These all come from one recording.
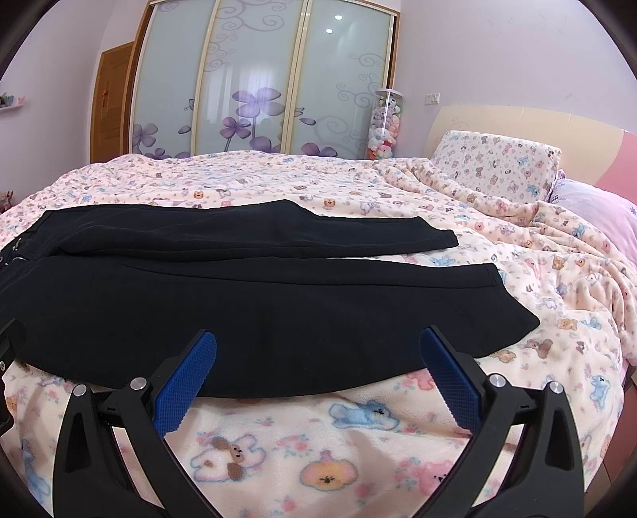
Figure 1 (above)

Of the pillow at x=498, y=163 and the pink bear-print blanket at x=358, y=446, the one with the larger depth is the pillow.
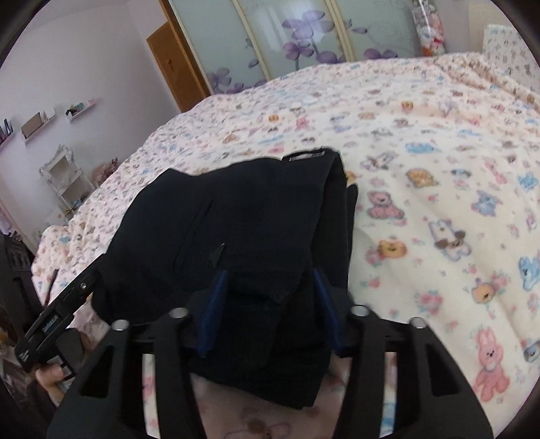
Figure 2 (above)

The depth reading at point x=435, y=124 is 9 inches.
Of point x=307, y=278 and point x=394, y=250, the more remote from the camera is point x=394, y=250.
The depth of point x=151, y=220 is 8 inches.
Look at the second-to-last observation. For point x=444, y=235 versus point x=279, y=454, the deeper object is point x=444, y=235.
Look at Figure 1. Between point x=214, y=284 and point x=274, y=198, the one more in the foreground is point x=214, y=284.
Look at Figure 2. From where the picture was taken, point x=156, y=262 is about 7 inches away.
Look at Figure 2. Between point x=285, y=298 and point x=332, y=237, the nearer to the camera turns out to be point x=285, y=298.
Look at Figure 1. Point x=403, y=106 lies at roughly 67 inches from the camera.
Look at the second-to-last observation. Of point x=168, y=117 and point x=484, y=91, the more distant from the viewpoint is point x=168, y=117.
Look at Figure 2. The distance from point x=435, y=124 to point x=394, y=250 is 11 inches.
